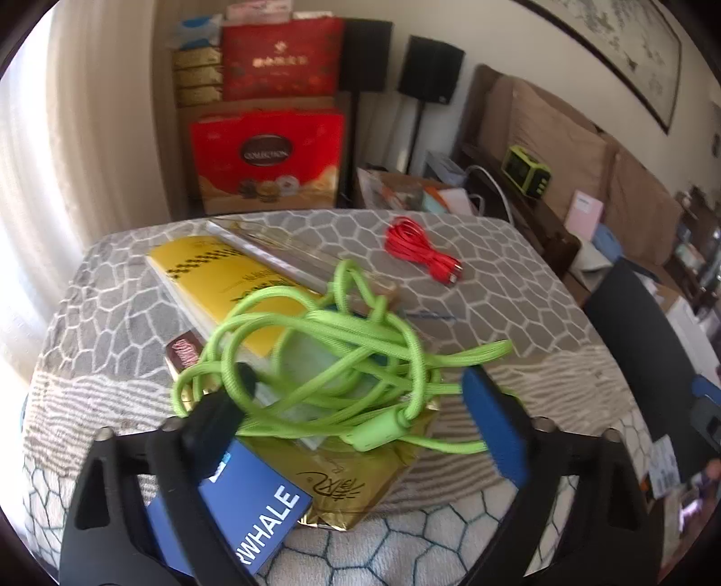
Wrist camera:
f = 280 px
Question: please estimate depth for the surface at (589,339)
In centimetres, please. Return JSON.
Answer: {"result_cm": 22.9}

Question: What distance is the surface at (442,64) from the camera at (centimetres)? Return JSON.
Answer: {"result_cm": 61.0}

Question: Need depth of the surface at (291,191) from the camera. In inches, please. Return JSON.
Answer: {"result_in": 24.1}

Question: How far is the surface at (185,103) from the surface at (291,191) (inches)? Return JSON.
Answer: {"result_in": 14.5}

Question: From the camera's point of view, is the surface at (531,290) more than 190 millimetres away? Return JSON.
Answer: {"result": true}

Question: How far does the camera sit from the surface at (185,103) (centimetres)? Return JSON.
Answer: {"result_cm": 45.9}

